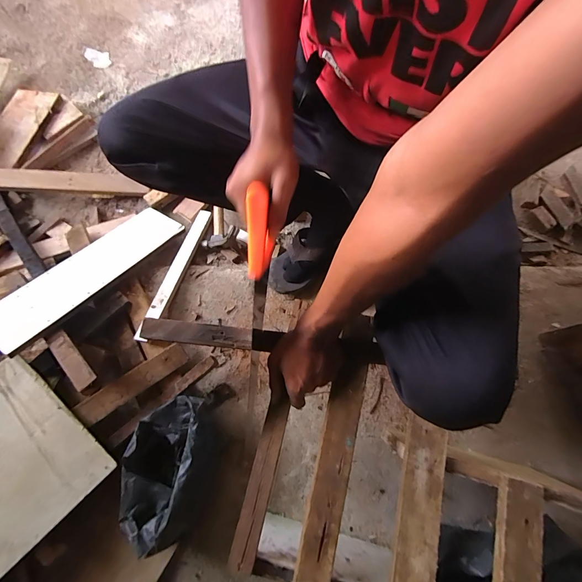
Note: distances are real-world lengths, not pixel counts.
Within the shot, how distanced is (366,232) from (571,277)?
70.7cm

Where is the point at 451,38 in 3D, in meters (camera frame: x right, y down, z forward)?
(0.097, -0.152, 0.189)

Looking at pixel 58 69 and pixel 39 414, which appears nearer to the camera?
pixel 39 414

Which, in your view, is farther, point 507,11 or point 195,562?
point 195,562

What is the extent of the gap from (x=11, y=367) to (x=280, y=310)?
1.610ft

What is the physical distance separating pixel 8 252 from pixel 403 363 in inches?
33.64

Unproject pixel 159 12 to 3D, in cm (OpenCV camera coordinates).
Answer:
(-43.3, -91.5, 102.7)

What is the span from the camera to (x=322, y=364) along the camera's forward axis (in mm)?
428

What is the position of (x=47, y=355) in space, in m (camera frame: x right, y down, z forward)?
(-0.460, 0.122, 0.592)

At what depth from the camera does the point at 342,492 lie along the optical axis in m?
0.416

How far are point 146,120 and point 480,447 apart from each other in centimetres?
80.6

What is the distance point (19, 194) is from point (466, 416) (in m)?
1.042

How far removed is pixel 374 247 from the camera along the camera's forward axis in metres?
0.252

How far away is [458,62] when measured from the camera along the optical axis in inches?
7.94

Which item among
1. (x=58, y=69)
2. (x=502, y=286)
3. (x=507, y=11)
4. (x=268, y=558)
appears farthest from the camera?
(x=58, y=69)

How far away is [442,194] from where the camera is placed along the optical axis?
7.45 inches

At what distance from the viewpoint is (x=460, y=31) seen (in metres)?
0.180

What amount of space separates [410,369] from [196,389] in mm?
444

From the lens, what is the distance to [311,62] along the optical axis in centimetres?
39.3

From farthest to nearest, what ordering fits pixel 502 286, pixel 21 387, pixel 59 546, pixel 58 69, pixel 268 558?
pixel 58 69
pixel 21 387
pixel 59 546
pixel 268 558
pixel 502 286

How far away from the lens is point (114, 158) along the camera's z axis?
488 millimetres

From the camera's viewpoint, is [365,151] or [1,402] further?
[1,402]

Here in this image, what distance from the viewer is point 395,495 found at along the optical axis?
0.557 metres
